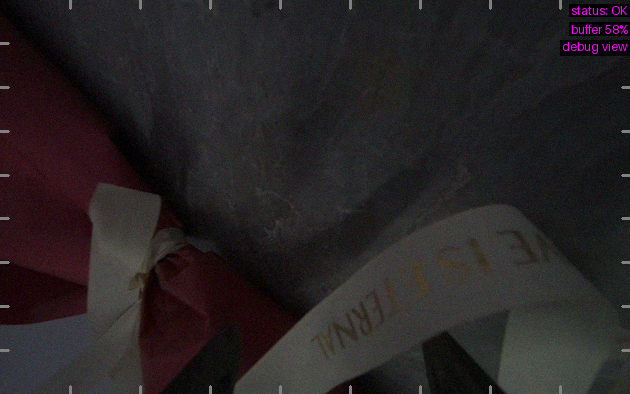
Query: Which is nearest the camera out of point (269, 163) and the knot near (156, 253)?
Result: Point (269, 163).
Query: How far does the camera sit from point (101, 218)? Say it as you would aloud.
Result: Thirteen centimetres.
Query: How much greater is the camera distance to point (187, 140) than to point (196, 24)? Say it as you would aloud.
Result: Five centimetres.
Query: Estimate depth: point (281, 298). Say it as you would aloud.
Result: Eighteen centimetres.
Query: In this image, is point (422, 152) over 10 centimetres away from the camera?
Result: No.
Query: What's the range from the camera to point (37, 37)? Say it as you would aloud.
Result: Twenty-two centimetres.
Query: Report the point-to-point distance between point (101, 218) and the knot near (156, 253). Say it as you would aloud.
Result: Four centimetres.
